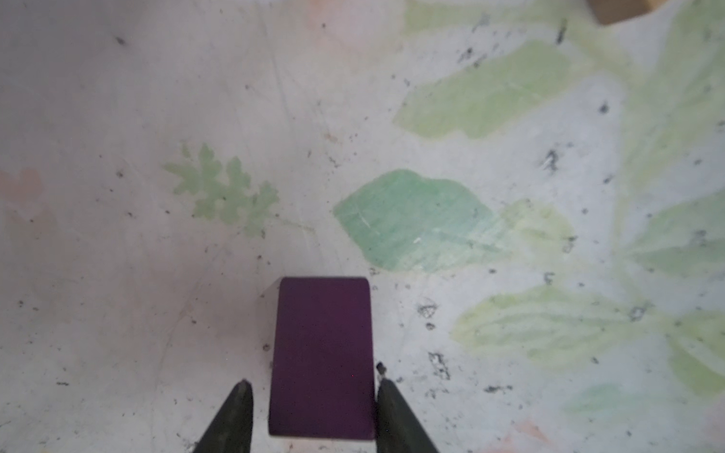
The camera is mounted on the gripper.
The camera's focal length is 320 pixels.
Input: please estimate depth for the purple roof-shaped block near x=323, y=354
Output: 9.1 cm
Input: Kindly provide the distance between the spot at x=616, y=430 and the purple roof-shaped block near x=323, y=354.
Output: 11.6 cm
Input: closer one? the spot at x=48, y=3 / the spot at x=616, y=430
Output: the spot at x=48, y=3
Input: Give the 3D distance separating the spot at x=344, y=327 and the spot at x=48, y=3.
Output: 11.7 cm
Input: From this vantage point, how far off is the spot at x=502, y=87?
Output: 9.4 cm
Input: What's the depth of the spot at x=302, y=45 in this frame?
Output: 8.5 cm
